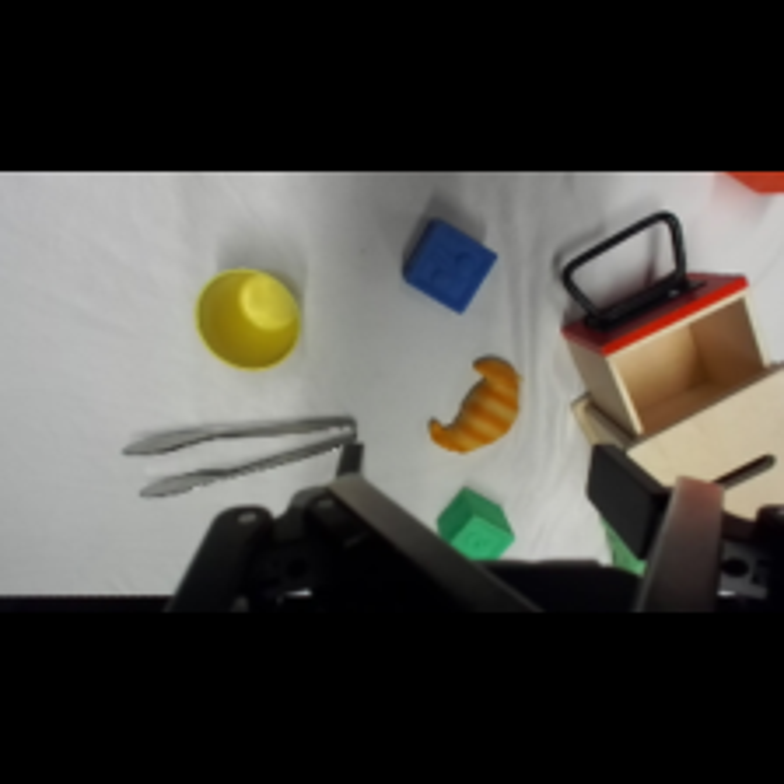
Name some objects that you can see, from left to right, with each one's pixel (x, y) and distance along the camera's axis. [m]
metal tongs: [169, 442], 0.454 m
yellow cup: [246, 320], 0.399 m
blue block: [449, 267], 0.353 m
green block: [470, 523], 0.451 m
toy croissant: [488, 411], 0.429 m
wooden toy box: [687, 386], 0.440 m
red object: [715, 288], 0.332 m

